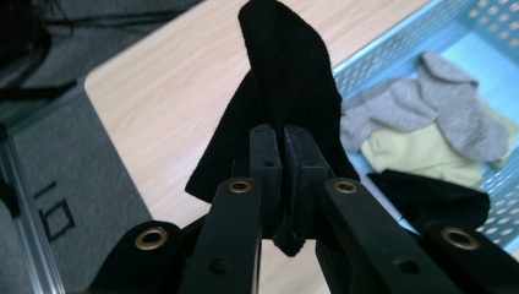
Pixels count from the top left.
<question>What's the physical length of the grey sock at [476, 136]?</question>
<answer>14.5 cm</answer>
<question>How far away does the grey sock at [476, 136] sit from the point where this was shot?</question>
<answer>29.5 cm</answer>
